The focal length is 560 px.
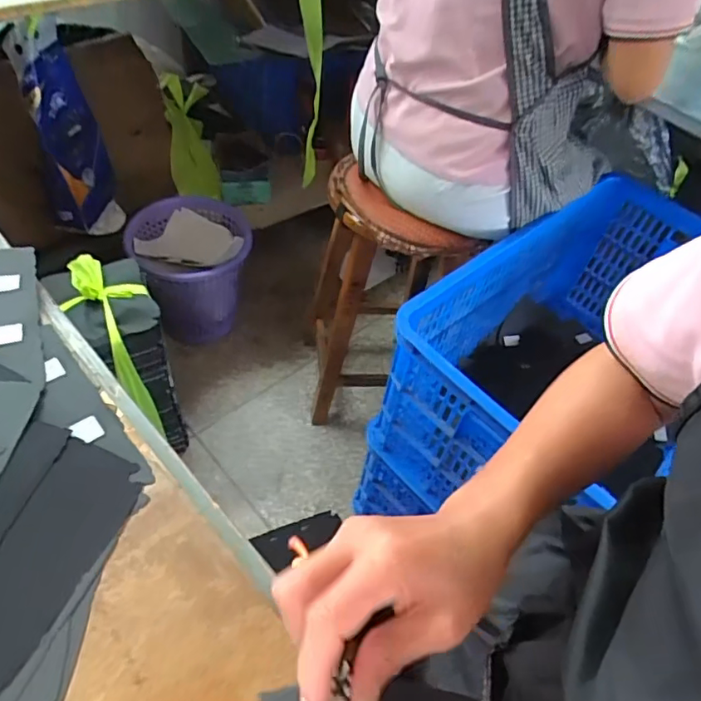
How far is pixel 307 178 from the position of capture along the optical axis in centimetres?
148.8

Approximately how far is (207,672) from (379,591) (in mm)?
173

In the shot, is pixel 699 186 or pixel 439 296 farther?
pixel 699 186

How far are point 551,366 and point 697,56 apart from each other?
1.797 feet

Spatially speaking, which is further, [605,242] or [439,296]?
[605,242]

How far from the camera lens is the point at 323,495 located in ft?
4.12

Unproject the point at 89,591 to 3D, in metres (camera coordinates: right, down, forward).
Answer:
(-0.169, 0.156, 0.364)

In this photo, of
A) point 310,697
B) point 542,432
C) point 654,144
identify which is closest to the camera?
point 310,697

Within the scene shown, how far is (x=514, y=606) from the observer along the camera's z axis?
1.172 feet

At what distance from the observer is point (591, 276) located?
1.13 meters

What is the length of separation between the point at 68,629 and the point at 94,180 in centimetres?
128.8

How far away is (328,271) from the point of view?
1.29 meters

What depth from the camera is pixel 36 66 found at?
1.19 meters

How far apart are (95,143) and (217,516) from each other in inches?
50.47

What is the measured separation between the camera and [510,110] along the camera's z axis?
2.395ft

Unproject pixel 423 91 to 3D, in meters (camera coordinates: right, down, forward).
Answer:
(0.100, -0.356, 0.775)

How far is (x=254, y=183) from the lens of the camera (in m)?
1.53

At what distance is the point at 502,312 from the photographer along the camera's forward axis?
1.07 metres

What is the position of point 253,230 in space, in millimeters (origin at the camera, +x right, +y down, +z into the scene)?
(-254, -316, 1480)

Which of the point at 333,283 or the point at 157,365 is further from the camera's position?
the point at 333,283

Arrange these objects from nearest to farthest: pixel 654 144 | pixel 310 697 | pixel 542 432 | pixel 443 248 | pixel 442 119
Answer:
pixel 310 697 → pixel 542 432 → pixel 442 119 → pixel 443 248 → pixel 654 144

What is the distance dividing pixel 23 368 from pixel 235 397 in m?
0.95

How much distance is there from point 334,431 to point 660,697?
46.83 inches
